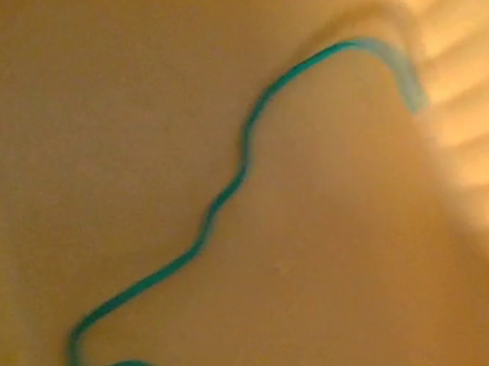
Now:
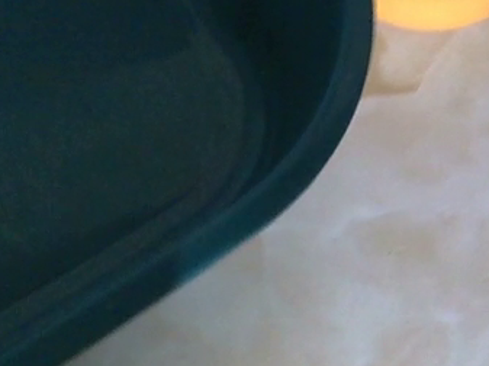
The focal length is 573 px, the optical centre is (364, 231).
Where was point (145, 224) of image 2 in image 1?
out of view
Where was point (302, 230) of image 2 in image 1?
out of view
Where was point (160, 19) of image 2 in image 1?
out of view
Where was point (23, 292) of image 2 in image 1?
out of view
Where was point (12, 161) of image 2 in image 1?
out of view
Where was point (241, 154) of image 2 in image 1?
out of view
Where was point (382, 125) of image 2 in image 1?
out of view
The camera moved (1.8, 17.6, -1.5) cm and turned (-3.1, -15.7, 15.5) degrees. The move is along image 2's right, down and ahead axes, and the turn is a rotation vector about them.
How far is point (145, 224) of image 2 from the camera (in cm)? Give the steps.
Same point in image 1: out of view, so can't triangulate
Estimated depth ≈ 14.3 cm
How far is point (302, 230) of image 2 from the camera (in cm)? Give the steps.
Same point in image 1: out of view, so can't triangulate
Estimated depth ≈ 15.5 cm
